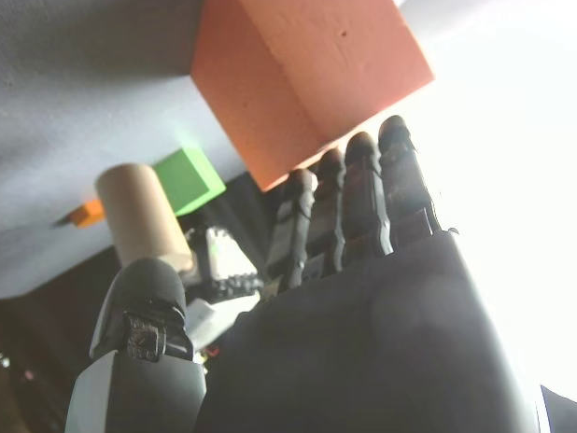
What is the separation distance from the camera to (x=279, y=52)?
0.159 meters

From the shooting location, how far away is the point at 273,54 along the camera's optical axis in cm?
15.8

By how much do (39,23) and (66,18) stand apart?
0.035 ft

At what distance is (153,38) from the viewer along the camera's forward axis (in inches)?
7.19

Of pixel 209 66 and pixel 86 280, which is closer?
pixel 209 66

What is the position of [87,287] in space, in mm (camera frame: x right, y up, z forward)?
(-458, -164, 721)

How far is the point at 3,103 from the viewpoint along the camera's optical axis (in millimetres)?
159

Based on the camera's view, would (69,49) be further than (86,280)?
No

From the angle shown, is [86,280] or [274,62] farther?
[86,280]

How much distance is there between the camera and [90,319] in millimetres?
713

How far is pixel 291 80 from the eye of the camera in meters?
0.159

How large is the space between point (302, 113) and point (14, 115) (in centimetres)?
15.5

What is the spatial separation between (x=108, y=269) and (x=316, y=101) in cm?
74.4

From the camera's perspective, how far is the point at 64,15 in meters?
0.136

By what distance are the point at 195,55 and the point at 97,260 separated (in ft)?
2.211

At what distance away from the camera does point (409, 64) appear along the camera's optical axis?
0.184m

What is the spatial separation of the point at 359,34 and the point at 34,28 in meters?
0.152

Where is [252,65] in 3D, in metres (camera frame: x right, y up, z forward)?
(-0.020, 0.083, 0.174)

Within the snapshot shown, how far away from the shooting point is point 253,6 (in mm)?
157

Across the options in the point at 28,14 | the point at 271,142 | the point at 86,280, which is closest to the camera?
the point at 28,14

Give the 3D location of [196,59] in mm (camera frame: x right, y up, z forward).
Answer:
(-63, 108, 220)

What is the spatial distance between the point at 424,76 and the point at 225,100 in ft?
0.426

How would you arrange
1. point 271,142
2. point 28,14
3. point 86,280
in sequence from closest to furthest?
point 28,14, point 271,142, point 86,280
